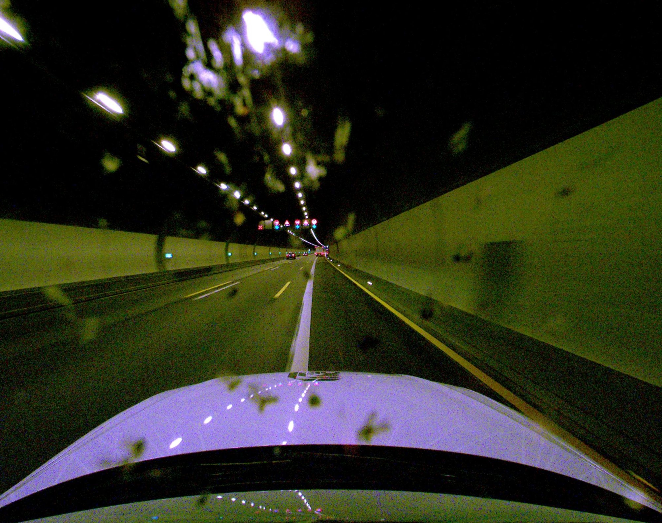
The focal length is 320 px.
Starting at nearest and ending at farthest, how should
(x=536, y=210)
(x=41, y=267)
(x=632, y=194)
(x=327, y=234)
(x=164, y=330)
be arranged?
1. (x=632, y=194)
2. (x=536, y=210)
3. (x=164, y=330)
4. (x=41, y=267)
5. (x=327, y=234)

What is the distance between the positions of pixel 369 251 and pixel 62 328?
720 inches

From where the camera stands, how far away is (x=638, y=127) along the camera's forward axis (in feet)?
12.3

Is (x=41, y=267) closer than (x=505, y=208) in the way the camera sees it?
No

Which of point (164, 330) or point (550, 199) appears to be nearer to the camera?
point (550, 199)

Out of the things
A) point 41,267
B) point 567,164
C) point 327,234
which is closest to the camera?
point 567,164

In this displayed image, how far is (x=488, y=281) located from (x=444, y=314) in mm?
1136

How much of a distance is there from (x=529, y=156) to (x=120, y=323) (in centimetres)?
834

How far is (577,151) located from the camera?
458cm

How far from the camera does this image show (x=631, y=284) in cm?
400

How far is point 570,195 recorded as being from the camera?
4.85 meters

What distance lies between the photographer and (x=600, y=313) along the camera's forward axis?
4325 mm

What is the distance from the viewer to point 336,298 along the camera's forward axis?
10560mm

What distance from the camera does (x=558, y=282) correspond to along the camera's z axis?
5075 mm

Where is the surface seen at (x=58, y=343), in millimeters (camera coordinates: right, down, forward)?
(-4522, 1336, 5045)

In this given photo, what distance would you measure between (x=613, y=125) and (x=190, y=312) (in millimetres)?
8406

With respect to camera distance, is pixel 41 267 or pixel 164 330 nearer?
pixel 164 330

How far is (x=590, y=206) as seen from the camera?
4.55 metres

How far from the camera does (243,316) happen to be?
7.44m

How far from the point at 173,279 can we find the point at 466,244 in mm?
14500

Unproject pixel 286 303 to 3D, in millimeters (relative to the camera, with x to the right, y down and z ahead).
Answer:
(-1350, 1218, 9518)

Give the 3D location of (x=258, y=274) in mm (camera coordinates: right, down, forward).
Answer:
(-5052, 889, 21769)

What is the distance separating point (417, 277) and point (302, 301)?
437 cm
